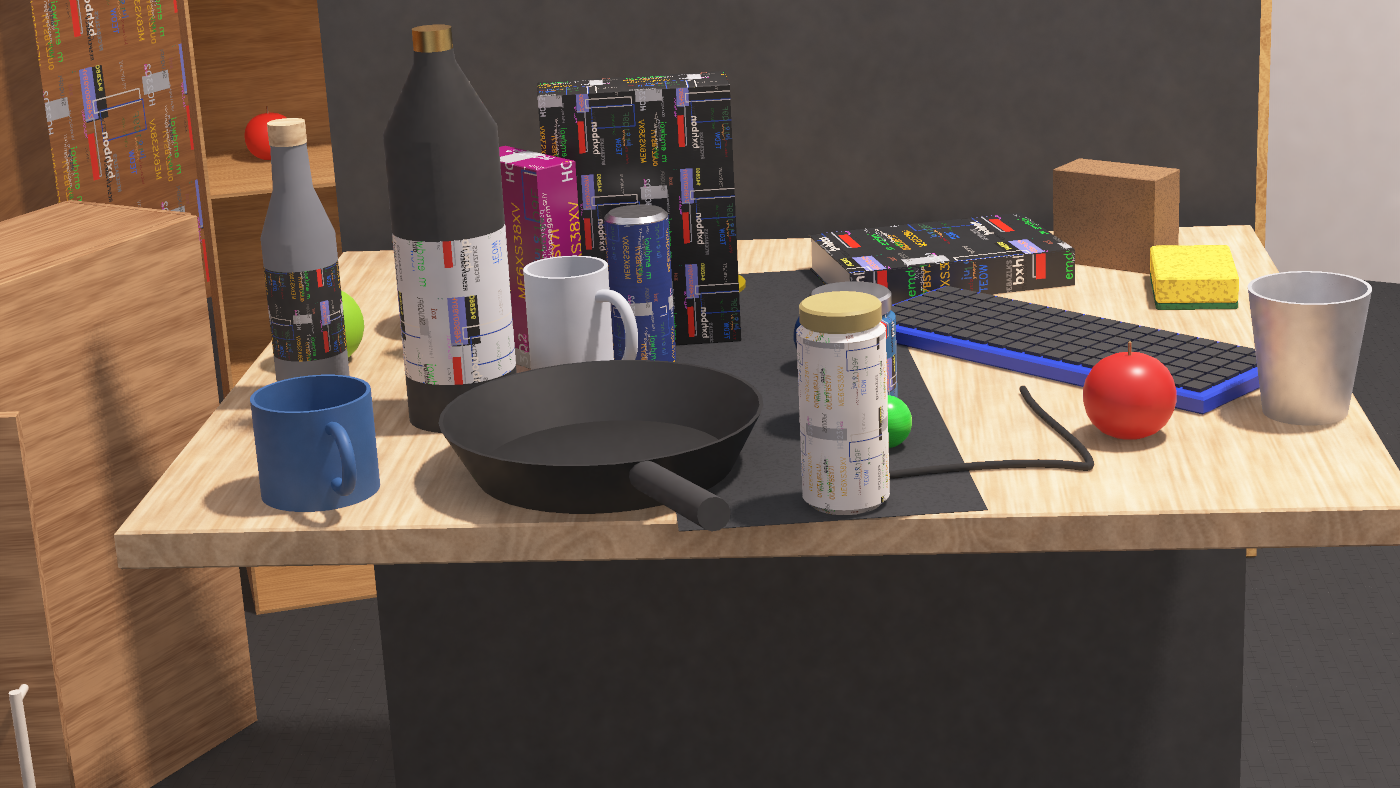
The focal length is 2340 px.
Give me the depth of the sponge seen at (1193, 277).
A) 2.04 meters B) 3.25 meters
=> A
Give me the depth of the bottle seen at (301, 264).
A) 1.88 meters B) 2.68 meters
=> A
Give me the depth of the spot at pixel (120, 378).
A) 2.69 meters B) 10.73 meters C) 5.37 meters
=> A
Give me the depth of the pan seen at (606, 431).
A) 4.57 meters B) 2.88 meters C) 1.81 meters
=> C
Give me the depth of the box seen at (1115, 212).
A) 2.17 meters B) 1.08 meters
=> A
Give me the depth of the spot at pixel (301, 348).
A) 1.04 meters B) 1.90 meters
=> B
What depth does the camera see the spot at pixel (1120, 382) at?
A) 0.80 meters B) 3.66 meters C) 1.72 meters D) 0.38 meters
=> C
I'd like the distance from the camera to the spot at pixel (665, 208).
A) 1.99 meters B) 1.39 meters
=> A
